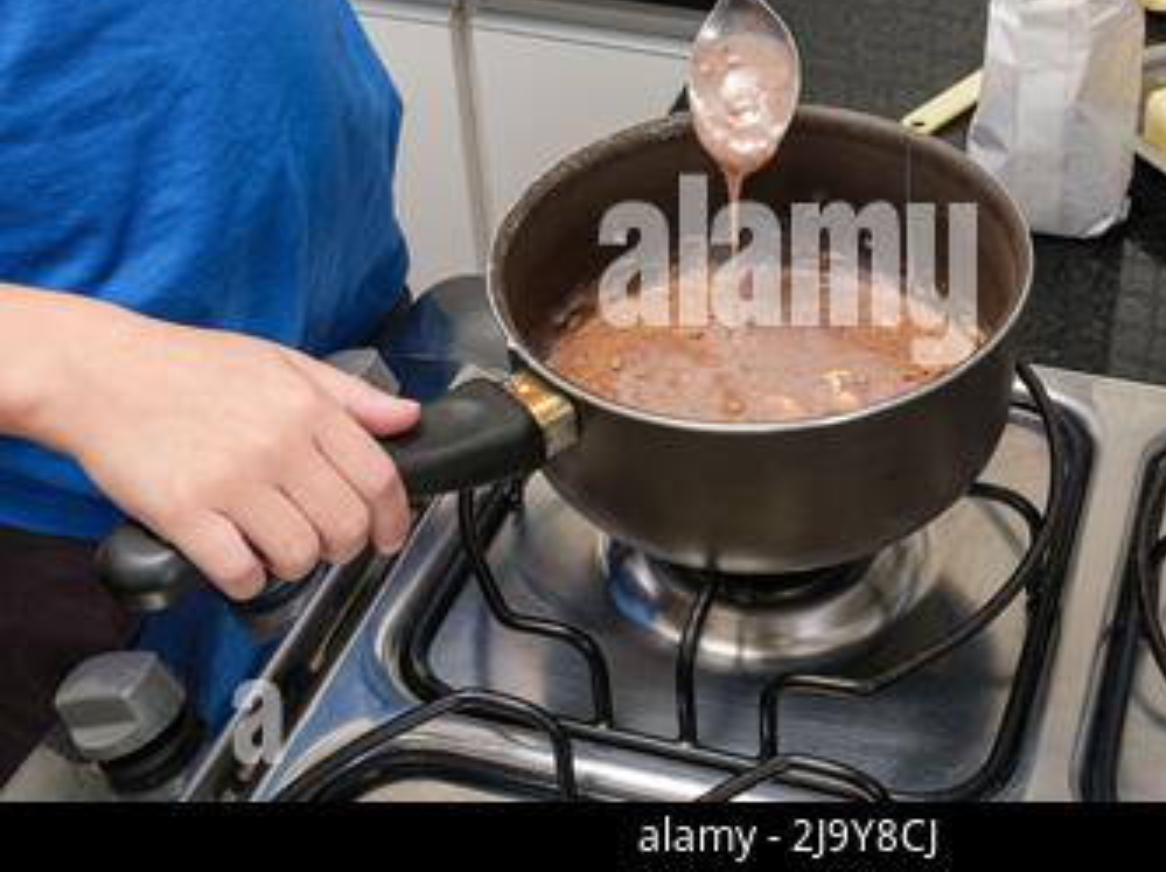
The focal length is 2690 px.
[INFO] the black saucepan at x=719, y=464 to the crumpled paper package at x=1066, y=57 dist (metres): 0.32
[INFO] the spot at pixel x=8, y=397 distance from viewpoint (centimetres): 90
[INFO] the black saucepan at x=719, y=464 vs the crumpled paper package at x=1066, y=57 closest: black saucepan
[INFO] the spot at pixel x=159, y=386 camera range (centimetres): 88
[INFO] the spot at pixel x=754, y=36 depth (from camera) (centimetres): 109
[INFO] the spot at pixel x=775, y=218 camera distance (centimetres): 102
